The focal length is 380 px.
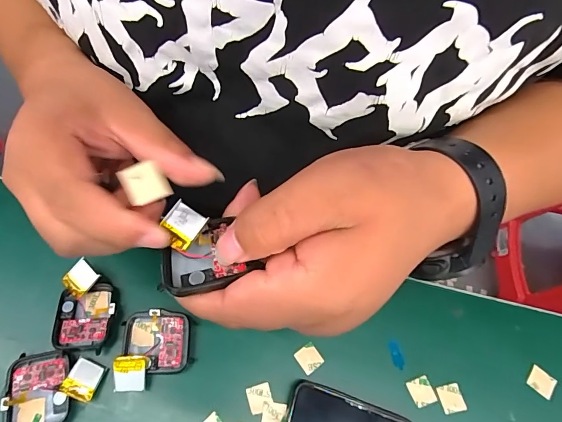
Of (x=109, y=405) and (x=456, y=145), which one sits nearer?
(x=456, y=145)

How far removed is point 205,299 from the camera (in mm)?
168

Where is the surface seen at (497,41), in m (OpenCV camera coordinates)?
(0.104, -0.083, 0.190)

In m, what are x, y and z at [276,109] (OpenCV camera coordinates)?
(-0.004, -0.066, 0.239)

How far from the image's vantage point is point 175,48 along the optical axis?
21.6 centimetres

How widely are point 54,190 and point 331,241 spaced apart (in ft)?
0.380

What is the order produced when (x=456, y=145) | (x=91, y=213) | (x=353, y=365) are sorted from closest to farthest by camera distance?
(x=91, y=213) < (x=456, y=145) < (x=353, y=365)

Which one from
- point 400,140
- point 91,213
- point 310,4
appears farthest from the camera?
point 400,140

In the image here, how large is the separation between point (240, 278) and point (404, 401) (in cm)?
17.2

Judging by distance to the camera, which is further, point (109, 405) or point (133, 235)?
point (109, 405)

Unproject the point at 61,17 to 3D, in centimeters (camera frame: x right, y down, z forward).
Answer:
(-14.3, -12.6, 22.2)

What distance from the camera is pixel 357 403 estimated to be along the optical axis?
25.5cm

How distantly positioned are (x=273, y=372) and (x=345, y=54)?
205 millimetres

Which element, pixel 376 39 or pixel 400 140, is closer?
pixel 376 39

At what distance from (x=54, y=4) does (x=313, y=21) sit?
0.170 m

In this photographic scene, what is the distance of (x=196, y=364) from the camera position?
258mm

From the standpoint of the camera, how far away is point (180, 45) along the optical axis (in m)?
0.213

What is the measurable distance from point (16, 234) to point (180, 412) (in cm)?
17.7

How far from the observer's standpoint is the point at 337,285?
0.156 m

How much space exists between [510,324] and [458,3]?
0.768 ft

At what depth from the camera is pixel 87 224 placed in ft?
0.501

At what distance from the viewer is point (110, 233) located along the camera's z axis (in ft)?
0.514

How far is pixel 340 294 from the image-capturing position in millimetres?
157
